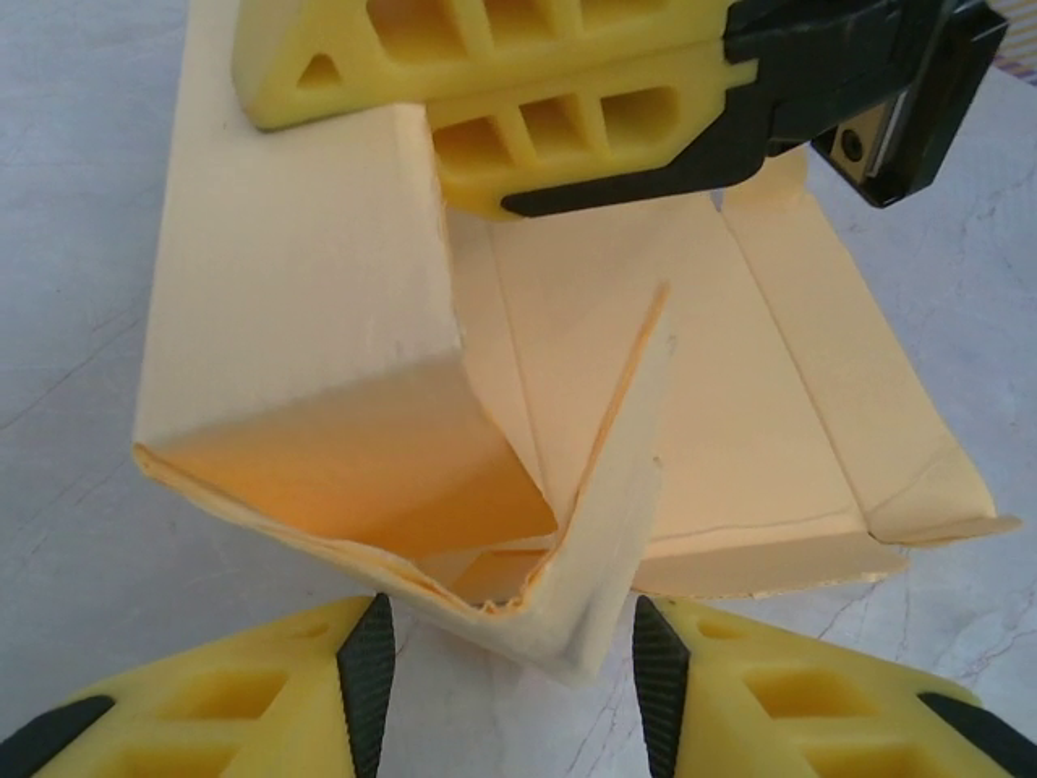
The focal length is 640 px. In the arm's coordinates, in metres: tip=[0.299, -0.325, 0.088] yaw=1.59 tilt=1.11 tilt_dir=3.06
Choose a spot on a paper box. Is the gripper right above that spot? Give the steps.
Paper box: at (401, 388)
Where the gripper would land: (457, 719)
Gap right in the picture ≈ -0.020 m
Gap up in the picture ≈ 0.013 m
Picture right, in the arm's axes = (cos(yaw), sin(yaw)) = (cos(1.59), sin(1.59)) = (-0.019, 1.000)
Picture up, in the arm's axes = (-sin(yaw), cos(yaw)) = (-1.000, -0.019)
Move = gap right × picture right + gap up × picture up = -0.020 × (-0.019, 1.000) + 0.013 × (-1.000, -0.019) = (-0.013, -0.020) m
Goal = tip + move = (0.299, -0.325) + (-0.013, -0.020) = (0.286, -0.345) m
Length of the move = √((-0.013)² + (-0.020)²) = 0.024 m
Lined up (within 0.02 m)? 0.024 ≥ 0.02, so no
